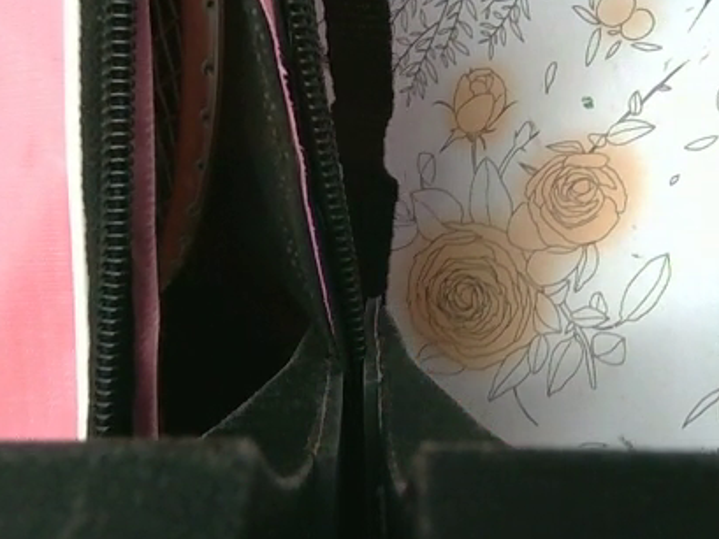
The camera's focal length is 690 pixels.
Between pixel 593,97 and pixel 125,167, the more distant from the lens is pixel 593,97.
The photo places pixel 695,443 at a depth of 18 cm.
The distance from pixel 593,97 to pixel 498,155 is 3 cm.
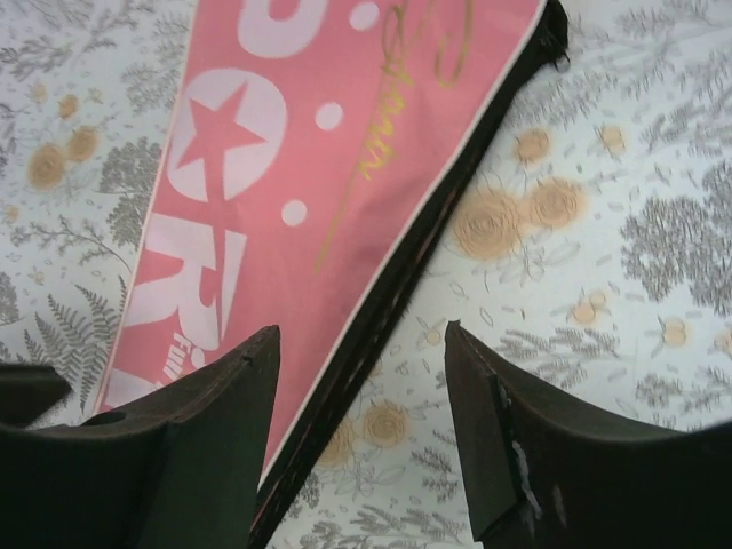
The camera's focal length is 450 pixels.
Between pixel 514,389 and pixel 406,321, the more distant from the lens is pixel 406,321.
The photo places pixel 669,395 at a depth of 25 cm.
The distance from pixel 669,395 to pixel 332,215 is 21 cm.
